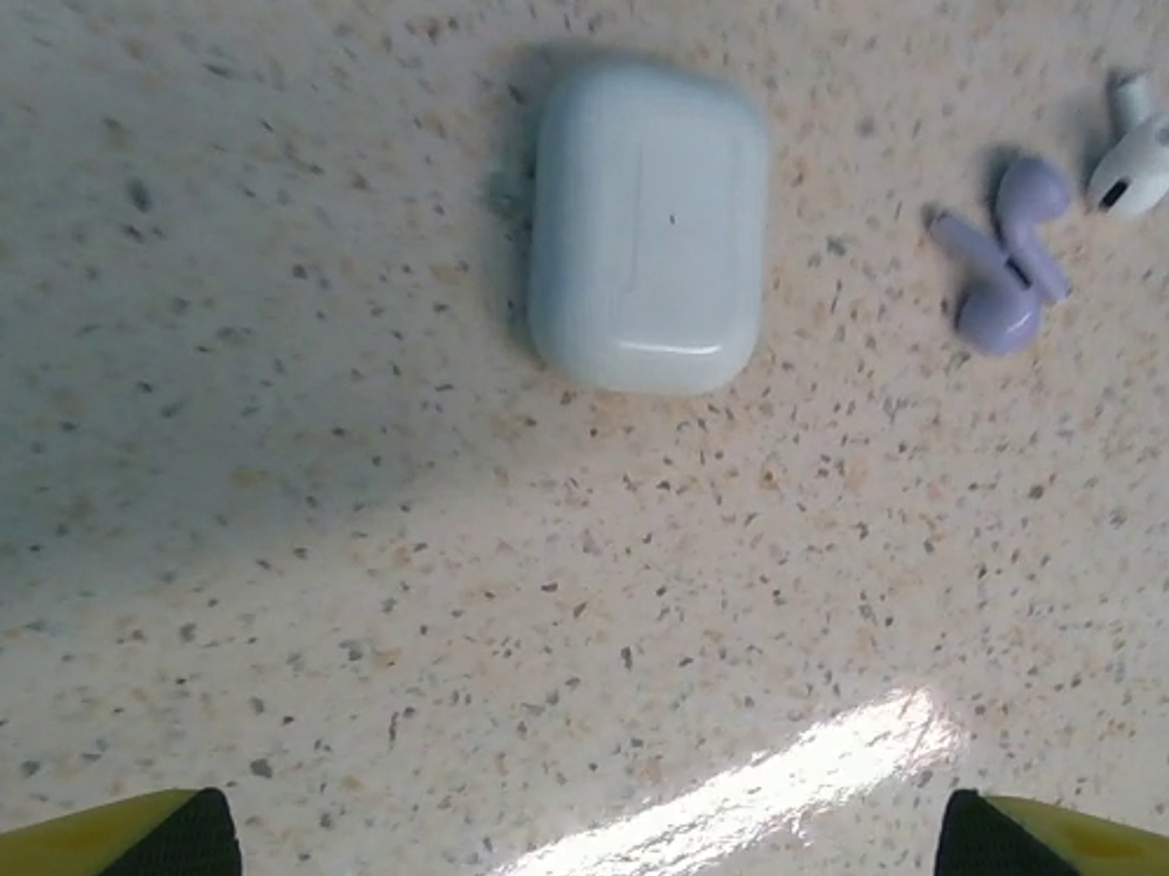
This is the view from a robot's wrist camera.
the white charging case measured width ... 4.3 cm
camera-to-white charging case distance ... 16.5 cm
